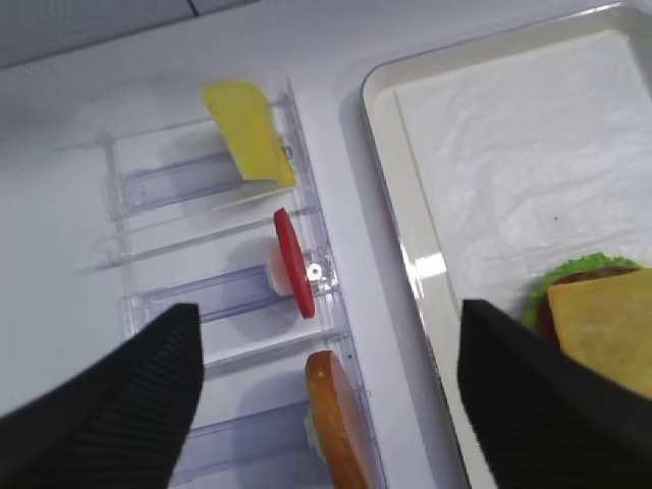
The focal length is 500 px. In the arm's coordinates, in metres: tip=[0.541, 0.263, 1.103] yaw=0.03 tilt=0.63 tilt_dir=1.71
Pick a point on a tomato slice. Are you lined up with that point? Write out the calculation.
Tomato slice: at (293, 262)
Spot straight below the gripper: (353, 345)
Offset right in the image ≈ -0.040 m
Offset up in the image ≈ 0.057 m
Image right, in the arm's axes = (cos(yaw), sin(yaw)) = (cos(0.03), sin(0.03)) = (1.000, 0.030)
Image up, in the arm's axes = (-sin(yaw), cos(yaw)) = (-0.030, 1.000)
Move = offset right × image right + offset up × image up = -0.040 × (1.000, 0.030) + 0.057 × (-0.030, 1.000) = (-0.042, 0.056) m
Goal = tip + move = (0.541, 0.263) + (-0.042, 0.056) = (0.499, 0.319) m
Length of the move = √((-0.042)² + 0.056²) = 0.070 m
Lined up (within 0.02 m)? 0.070 ≥ 0.02, so no
